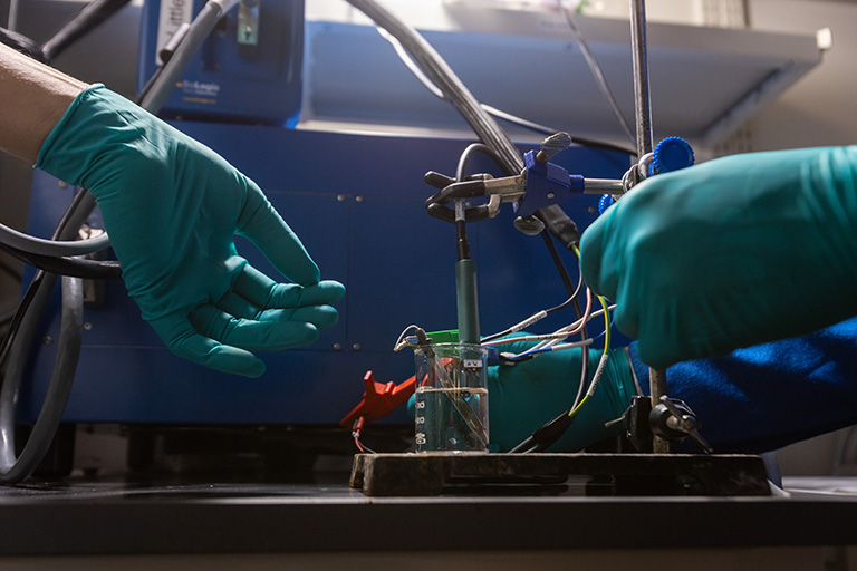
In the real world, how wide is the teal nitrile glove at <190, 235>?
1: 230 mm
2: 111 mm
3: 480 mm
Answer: 2: 111 mm
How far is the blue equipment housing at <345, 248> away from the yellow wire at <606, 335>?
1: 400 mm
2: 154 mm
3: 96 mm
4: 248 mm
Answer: 4: 248 mm
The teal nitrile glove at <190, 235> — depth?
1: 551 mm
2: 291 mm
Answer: 1: 551 mm
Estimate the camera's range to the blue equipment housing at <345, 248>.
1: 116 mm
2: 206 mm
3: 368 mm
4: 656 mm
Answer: 4: 656 mm
